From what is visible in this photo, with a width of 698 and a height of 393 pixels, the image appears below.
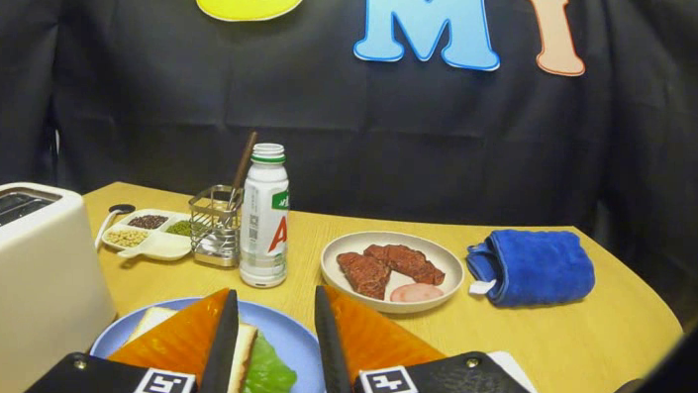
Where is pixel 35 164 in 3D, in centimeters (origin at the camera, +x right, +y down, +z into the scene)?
(-92.1, -7.9, 62.6)

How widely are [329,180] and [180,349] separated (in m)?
0.666

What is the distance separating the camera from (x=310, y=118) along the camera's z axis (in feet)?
2.271

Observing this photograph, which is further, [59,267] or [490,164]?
[490,164]

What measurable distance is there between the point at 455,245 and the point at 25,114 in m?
1.153

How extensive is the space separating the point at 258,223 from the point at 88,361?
32.3cm

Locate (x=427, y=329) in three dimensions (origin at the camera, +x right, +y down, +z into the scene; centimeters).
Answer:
(10.1, 18.2, 35.4)

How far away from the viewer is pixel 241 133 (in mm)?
695

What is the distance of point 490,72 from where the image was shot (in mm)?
667

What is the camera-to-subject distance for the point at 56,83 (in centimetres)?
61.4

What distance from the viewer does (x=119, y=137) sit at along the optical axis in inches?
26.95

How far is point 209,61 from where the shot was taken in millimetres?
634

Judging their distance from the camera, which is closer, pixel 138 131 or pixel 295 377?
pixel 295 377

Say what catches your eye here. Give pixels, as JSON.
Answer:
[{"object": "light wooden table", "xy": [588, 347]}]

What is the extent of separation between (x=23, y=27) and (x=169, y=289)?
0.909 meters

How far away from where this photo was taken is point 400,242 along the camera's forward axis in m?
0.547

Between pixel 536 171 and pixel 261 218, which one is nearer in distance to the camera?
pixel 261 218

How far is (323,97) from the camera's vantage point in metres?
0.678
